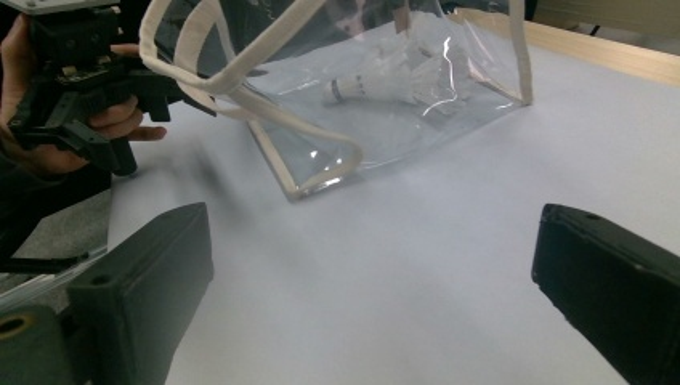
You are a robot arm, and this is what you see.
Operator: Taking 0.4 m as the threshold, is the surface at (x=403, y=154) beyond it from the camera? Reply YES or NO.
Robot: NO.
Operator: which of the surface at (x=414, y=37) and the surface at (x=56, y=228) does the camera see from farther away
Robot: The surface at (x=56, y=228).
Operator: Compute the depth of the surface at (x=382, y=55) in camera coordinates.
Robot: 0.464 m.
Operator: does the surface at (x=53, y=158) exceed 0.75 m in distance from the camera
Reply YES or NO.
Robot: NO.
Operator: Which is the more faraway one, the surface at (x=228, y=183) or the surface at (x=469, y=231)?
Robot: The surface at (x=228, y=183).
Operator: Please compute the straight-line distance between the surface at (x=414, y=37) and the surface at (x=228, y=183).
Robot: 0.314 m.
